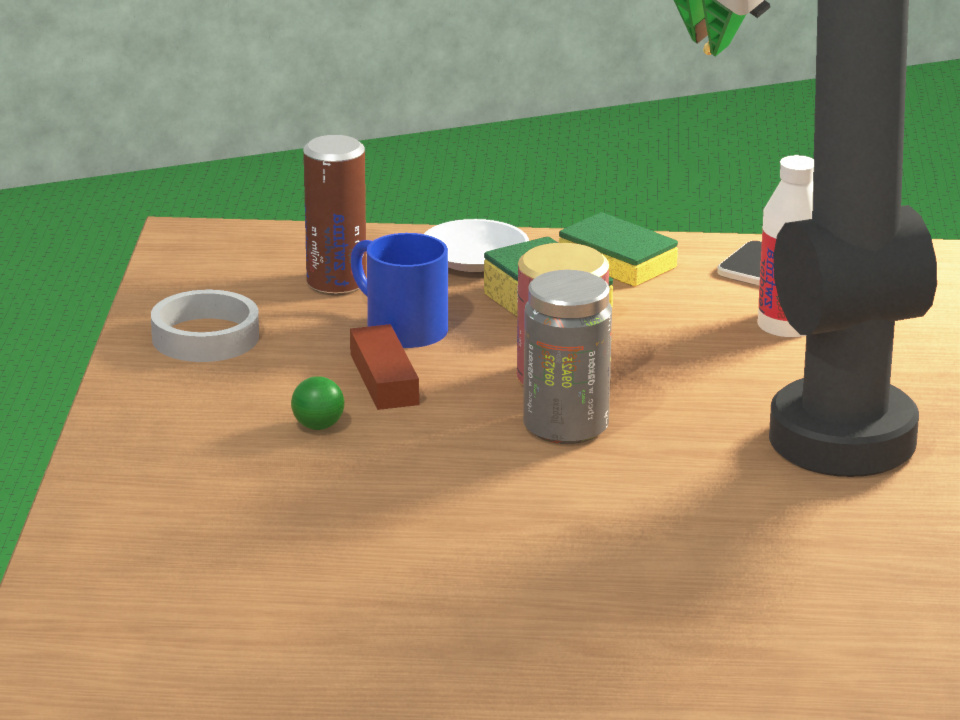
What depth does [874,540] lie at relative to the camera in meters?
2.176

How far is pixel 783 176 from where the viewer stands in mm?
2437

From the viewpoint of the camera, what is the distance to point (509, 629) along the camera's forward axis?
206.2 centimetres

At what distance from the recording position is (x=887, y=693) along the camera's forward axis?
1.991m

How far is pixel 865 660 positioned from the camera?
202.8cm

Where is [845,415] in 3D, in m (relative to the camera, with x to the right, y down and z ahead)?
(0.285, 0.043, 2.263)

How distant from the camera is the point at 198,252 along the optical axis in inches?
103.62

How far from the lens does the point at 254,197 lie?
16.084 ft

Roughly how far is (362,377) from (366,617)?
1.225 ft

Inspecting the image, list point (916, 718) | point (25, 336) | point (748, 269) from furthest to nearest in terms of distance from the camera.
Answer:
1. point (25, 336)
2. point (748, 269)
3. point (916, 718)

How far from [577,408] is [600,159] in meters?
2.799

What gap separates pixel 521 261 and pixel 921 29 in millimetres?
3235

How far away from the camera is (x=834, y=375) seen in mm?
2250

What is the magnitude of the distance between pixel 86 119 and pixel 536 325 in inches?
109.47

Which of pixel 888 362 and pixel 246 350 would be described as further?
pixel 246 350

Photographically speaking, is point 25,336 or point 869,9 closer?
point 869,9

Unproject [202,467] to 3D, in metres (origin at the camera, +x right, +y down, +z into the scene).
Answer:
(-0.217, 0.084, 2.272)

